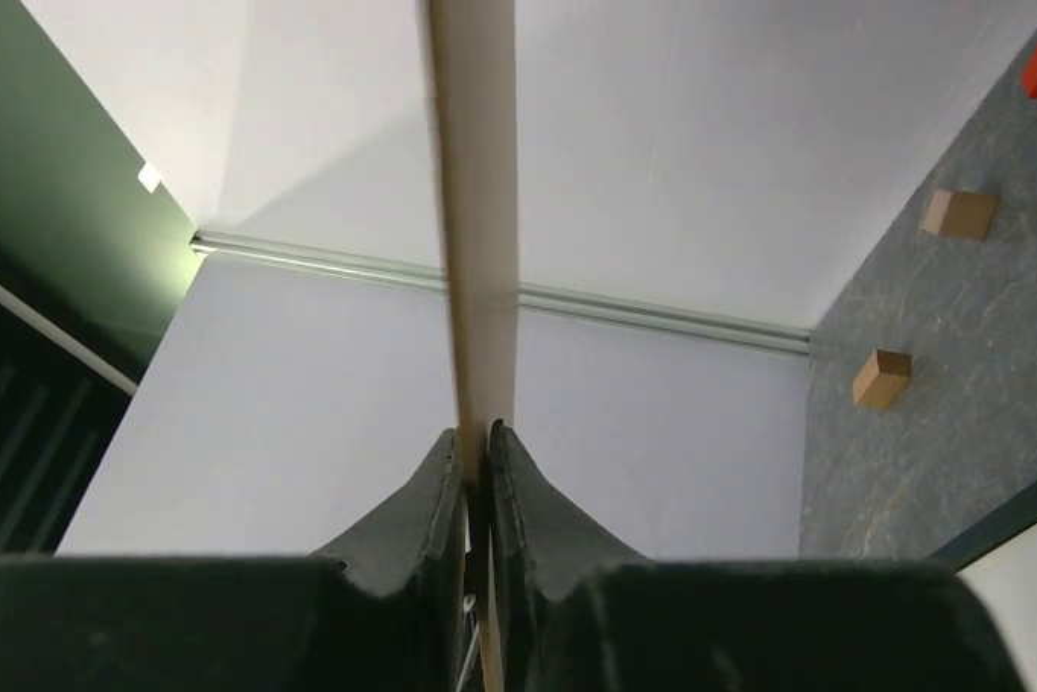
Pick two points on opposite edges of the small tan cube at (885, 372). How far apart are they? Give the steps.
Actual span ≈ 5.1 cm
Edge pixels: (864, 405), (898, 353)
Apparent span = √((898 - 864)² + (405 - 353)²) = 62 px
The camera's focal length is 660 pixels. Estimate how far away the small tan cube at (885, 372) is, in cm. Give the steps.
Depth = focal length · actual span / apparent span = 660 · 5.1 / 62 = 54.3 cm
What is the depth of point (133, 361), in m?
2.226
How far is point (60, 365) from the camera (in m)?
2.103
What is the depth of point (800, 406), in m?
0.860
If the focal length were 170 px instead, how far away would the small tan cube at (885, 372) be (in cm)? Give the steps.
Depth = focal length · actual span / apparent span = 170 · 5.1 / 62 = 14.0 cm
